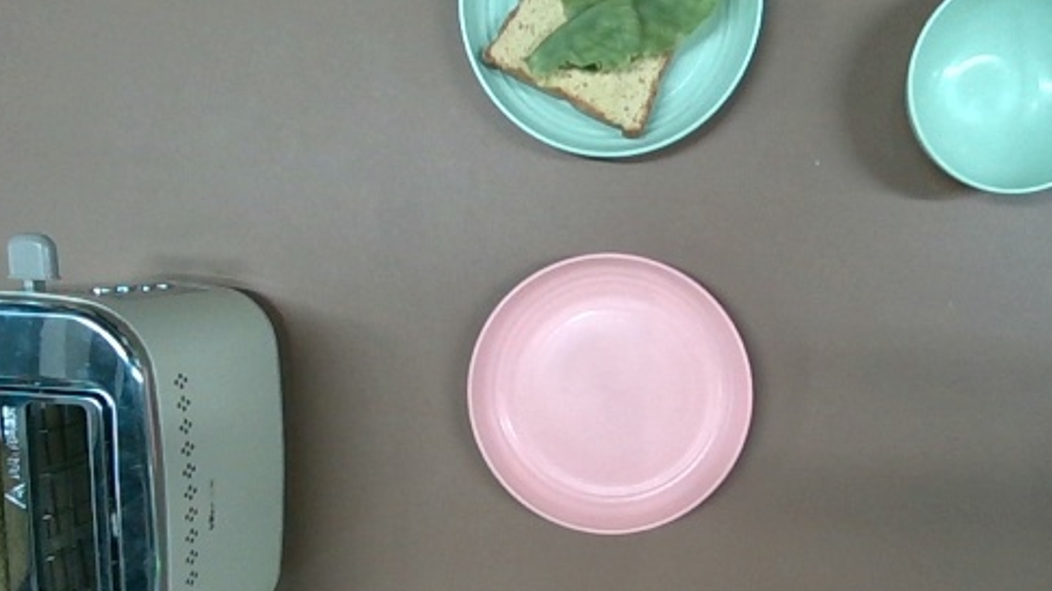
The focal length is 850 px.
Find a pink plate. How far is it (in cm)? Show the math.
Pixel: (607, 368)
Edges: (470, 394), (750, 394)
Span in the image = 750 − 470 = 280 px
Physical span ≈ 19.9 cm
Depth = focal length × physical span / span in the image = 850 × 19.9 / 280 = 60.4 cm
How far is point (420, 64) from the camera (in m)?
0.58
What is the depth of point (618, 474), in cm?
61.6
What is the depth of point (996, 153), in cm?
55.6
